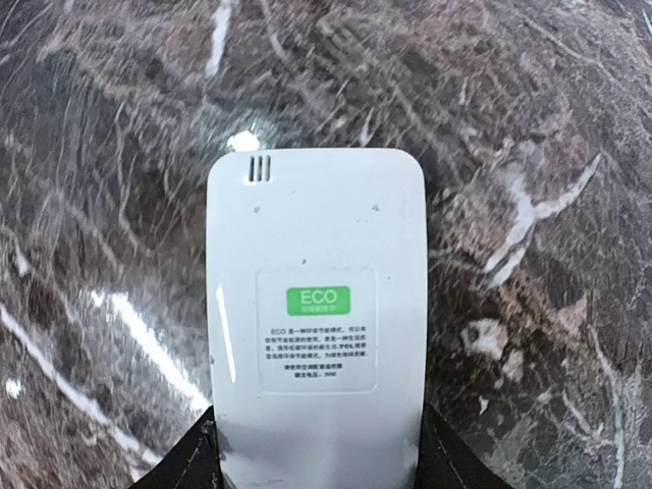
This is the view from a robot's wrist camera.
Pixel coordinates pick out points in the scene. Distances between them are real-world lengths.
the point at [204, 257] distance from the point at [295, 209]: 3.6 cm
range to the point at [511, 447]: 9.5 cm
camera depth of the point at [204, 257]: 10.0 cm
the point at [295, 209] depth from viewpoint: 8.1 cm
viewer distance to the point at [506, 191]: 10.0 cm
point-to-point distance the point at [168, 436]–the point at [506, 191]: 13.7 cm
